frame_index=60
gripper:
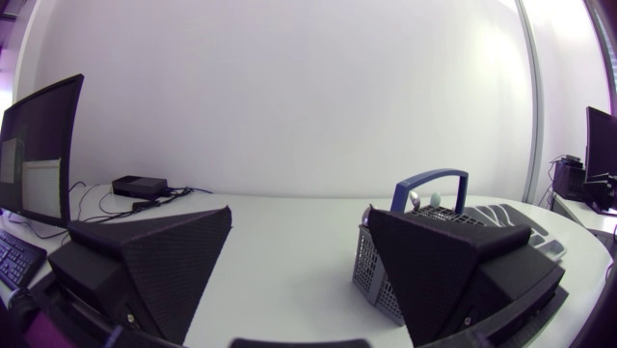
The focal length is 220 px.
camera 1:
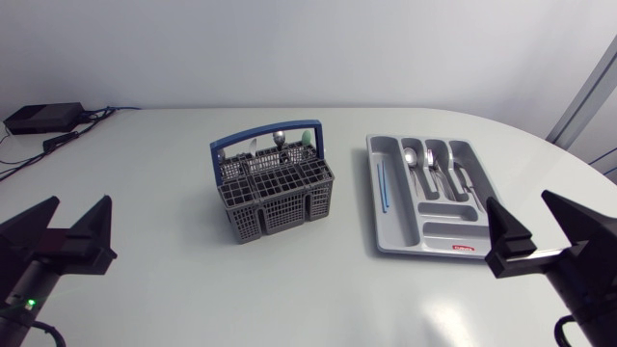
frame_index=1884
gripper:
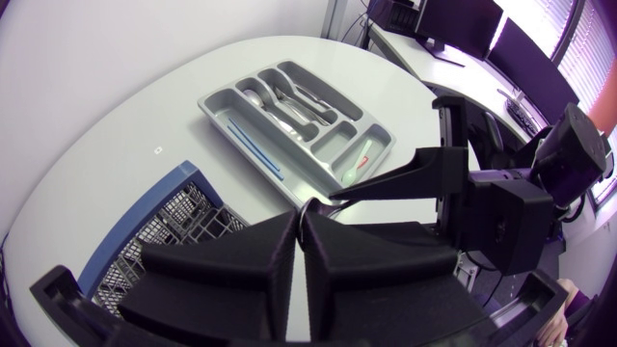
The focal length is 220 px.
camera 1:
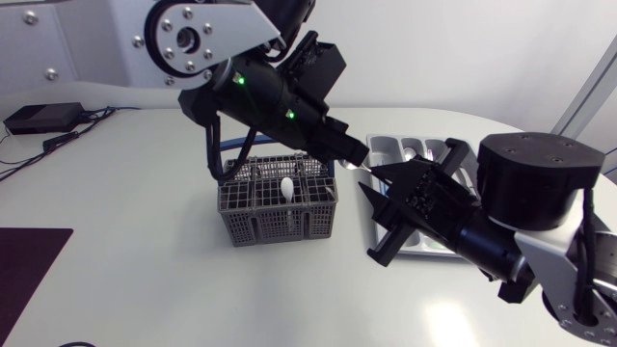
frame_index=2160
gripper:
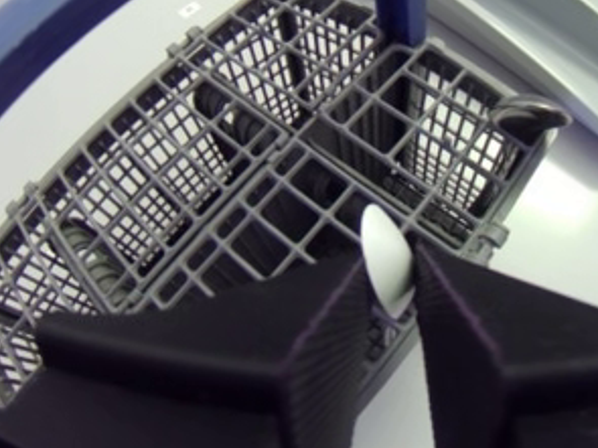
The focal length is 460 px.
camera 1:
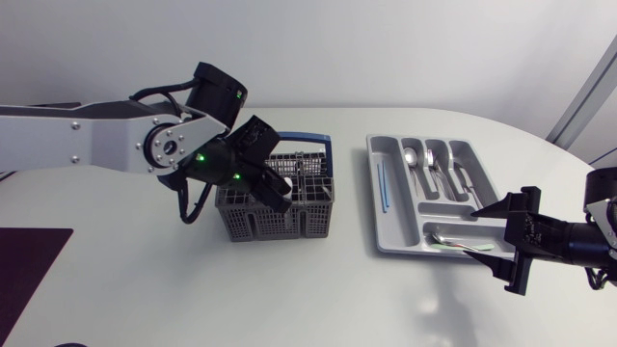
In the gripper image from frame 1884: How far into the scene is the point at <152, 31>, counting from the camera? around 17 inches
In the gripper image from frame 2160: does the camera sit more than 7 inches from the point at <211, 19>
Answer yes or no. yes
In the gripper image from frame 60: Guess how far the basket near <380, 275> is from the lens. around 11 inches
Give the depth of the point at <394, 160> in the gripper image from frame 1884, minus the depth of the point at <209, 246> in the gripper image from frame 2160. 13 inches
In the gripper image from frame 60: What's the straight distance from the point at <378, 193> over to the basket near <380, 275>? around 23 inches
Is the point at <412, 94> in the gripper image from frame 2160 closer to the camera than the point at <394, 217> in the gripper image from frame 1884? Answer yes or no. yes
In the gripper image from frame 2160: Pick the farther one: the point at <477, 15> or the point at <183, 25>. the point at <183, 25>
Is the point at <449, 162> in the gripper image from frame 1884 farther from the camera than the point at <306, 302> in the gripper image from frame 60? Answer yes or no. no
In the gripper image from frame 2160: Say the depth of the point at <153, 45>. around 14 inches
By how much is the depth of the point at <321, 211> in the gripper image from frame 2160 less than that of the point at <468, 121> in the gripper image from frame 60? 25 inches
